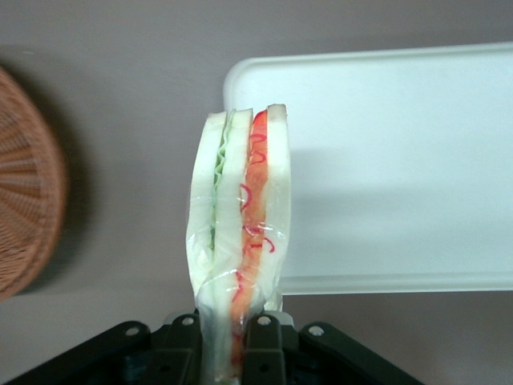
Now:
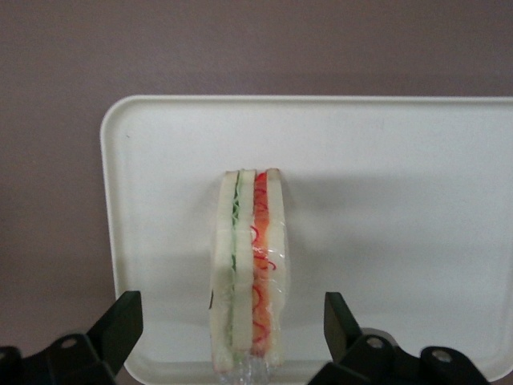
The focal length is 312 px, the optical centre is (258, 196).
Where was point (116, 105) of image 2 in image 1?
[235, 67]
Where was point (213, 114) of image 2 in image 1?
[309, 71]
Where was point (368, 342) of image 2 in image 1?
on the gripper
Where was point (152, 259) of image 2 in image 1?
hidden
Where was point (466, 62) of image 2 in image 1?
out of view
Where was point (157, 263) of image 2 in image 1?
hidden
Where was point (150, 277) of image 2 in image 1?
hidden
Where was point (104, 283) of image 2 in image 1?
hidden
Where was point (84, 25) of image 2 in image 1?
[213, 9]
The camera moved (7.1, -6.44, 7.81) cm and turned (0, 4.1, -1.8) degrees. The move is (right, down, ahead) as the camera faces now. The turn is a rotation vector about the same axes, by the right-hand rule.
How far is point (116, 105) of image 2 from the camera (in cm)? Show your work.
In image 1: (235, 67)
Lens distortion: small
With the camera's turn undone = (235, 67) rotated by (0, -4.1, 1.8) degrees = (217, 65)
Shift in x = 217 − 116 = 101 px
Pixels from centre = 217 − 258 = -41 px
Depth = (focal length × move right − pixels from centre × move ahead) / shift = (312 × 7.1 − (-41) × 7.81) / 101 = (2215.2 − (-320.21)) / 101 = 2535.41 / 101 = 25.1 cm
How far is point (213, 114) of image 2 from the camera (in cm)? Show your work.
In image 1: (309, 71)
Lens distortion: small
With the camera's turn undone = (309, 71) rotated by (0, -4.1, 1.8) degrees = (290, 73)
Shift in x = 290 − 213 = 77 px
Pixels from centre = 290 − 258 = 32 px
Depth = (focal length × move right − pixels from centre × move ahead) / shift = (312 × 7.1 − 32 × 7.81) / 77 = (2215.2 − 249.92) / 77 = 1965.28 / 77 = 25.5 cm
